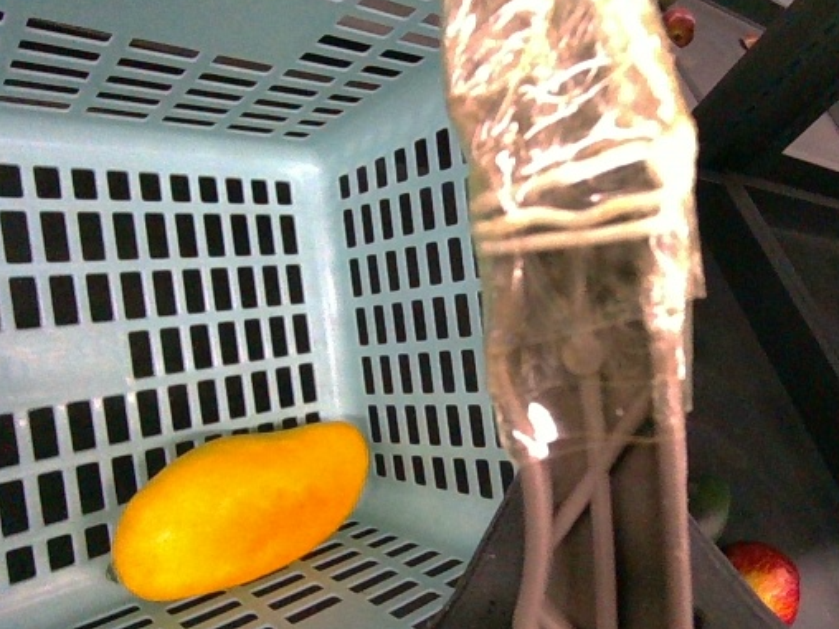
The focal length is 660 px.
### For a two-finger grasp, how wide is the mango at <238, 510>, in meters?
0.060 meters

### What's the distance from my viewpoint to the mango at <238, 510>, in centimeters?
About 25.9 centimeters from the camera.

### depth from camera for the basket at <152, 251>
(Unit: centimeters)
It's about 29.6 centimeters away.

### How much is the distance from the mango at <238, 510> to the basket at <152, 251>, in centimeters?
The distance is about 12.5 centimeters.

